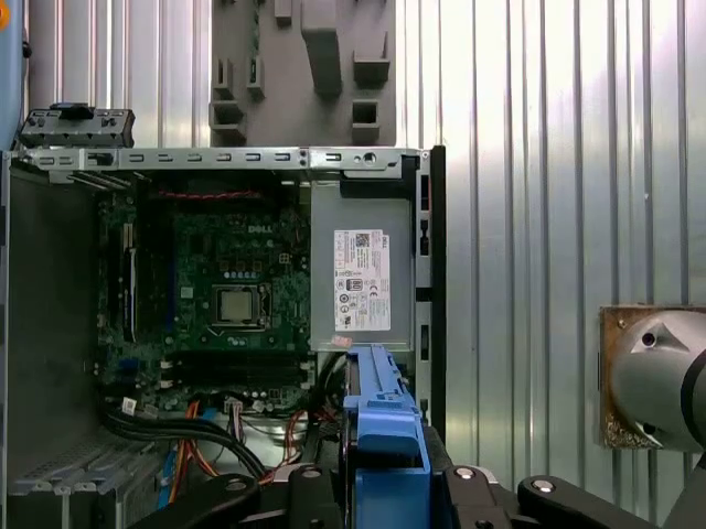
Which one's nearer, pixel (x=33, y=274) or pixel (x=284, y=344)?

pixel (x=33, y=274)

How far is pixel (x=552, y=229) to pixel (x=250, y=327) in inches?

approx. 14.0 in

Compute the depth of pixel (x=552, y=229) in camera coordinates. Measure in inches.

approx. 19.4 in

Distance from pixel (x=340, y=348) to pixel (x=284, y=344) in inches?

approx. 6.1 in

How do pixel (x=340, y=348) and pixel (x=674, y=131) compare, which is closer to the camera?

pixel (x=340, y=348)

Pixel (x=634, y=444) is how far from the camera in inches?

approx. 18.9 in

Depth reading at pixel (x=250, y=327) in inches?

approx. 18.6 in

